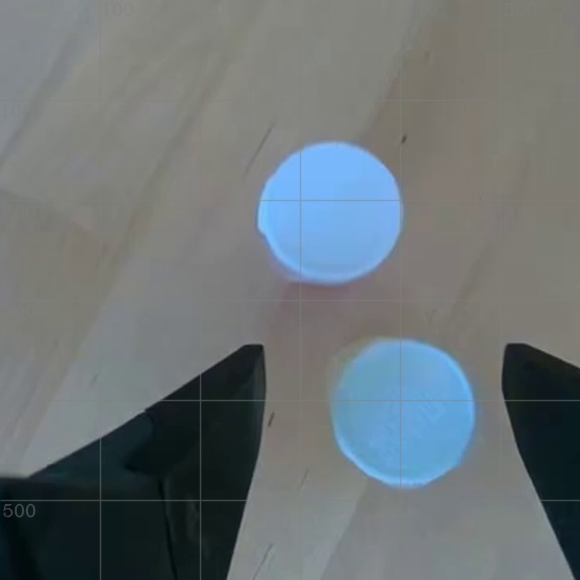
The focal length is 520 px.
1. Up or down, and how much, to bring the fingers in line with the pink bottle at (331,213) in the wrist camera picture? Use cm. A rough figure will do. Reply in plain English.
3 cm up.
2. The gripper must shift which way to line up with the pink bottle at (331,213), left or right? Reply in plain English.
Going by the photo, left.
